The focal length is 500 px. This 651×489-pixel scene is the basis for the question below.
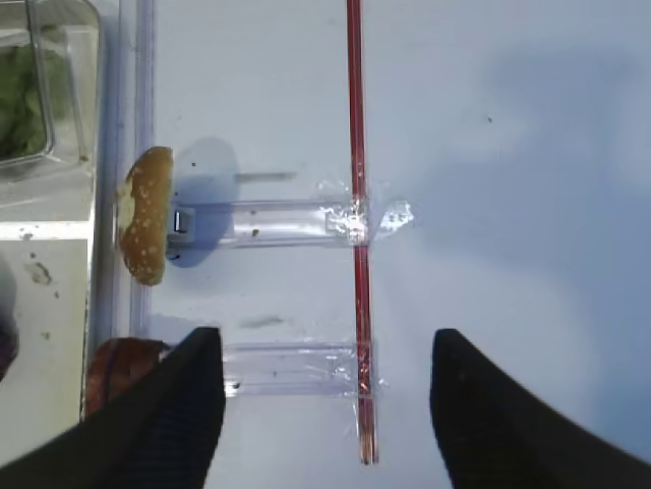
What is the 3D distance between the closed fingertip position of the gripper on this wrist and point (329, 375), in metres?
0.25

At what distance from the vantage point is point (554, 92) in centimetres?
37.6

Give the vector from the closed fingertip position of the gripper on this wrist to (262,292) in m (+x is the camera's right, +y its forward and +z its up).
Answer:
(-0.049, 0.249, -0.014)

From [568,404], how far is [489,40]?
10.71 inches

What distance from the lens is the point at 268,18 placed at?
395mm

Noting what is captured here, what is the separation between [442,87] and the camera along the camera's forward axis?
38.1cm

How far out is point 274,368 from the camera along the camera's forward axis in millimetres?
361

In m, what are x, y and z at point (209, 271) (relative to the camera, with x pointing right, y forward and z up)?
(-0.090, 0.373, -0.032)

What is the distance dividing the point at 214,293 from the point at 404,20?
256 mm

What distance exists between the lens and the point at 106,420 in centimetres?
7.8

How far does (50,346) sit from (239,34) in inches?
10.91

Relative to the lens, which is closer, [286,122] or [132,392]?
[132,392]

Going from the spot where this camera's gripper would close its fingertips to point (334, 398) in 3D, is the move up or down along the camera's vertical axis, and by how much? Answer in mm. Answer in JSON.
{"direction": "down", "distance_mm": 88}

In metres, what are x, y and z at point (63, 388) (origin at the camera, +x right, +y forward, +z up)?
(-0.193, 0.365, -0.116)

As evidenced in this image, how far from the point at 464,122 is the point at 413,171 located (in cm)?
5.4

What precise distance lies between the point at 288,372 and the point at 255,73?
229 mm

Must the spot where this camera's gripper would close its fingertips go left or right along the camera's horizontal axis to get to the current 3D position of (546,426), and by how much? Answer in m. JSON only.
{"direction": "right", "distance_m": 0.034}

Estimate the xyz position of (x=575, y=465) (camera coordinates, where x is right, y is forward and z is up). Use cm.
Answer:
(3.3, 6.6, -3.1)

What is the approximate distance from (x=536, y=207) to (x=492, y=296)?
0.241 ft

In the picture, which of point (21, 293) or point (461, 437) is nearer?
point (461, 437)

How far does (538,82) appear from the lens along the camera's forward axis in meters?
0.38

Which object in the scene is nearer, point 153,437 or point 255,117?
point 153,437

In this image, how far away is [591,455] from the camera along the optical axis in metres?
0.07

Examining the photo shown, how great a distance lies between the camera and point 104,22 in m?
0.40

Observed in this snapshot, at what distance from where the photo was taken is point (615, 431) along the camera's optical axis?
34.3 centimetres
